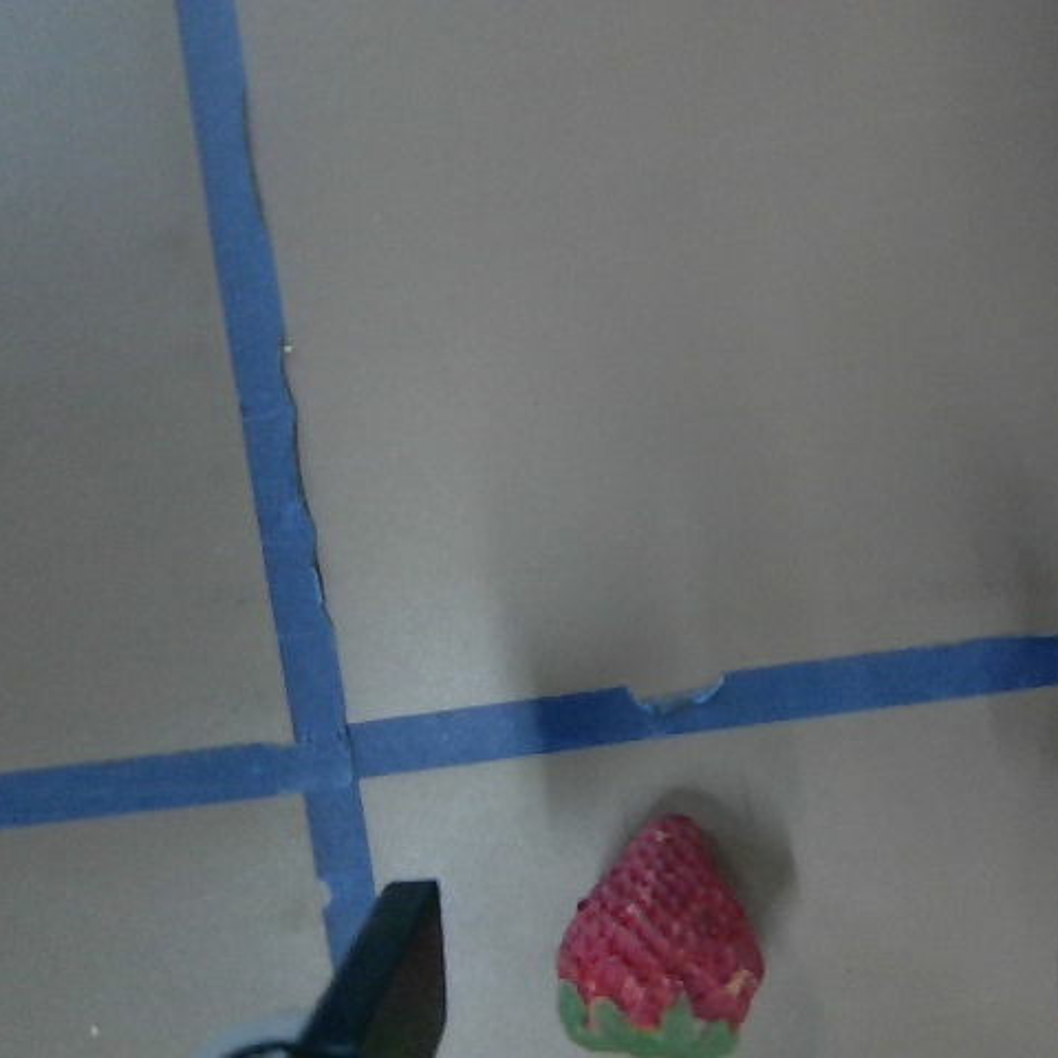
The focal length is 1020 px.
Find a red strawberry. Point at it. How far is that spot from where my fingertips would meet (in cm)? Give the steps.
Where the fingertips would meet: at (746, 900), depth ≈ 16.0 cm
Red strawberry: at (657, 957), depth ≈ 15.3 cm
Ahead = object depth - fingertip depth = 15.3 - 16.0 = -0.7 cm
Right of the fingertips ≈ -1.4 cm
Down from the fingertips ≈ 0.6 cm
Total distance = √(ahead² + right² + down²) = √((-0.7)² + (-1.4)² + 0.6²) = 1.7 cm
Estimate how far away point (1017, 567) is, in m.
0.17
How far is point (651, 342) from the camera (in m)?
0.17
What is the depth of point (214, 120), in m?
0.17
